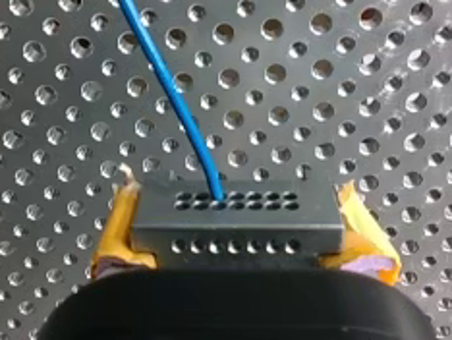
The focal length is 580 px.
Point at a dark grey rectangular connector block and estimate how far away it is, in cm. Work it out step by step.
Location: (275, 226)
Edges: (134, 223), (342, 226)
Size in the image = sqrt((342 - 134)^2 + (226 - 223)^2) = 208 px
Actual size ≈ 4.0 cm
Distance = focal length * actual size / size in the image = 580 * 4.0 / 208 = 11.2 cm
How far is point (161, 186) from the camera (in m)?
0.125
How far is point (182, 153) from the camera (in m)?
0.268
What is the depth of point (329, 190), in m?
0.123
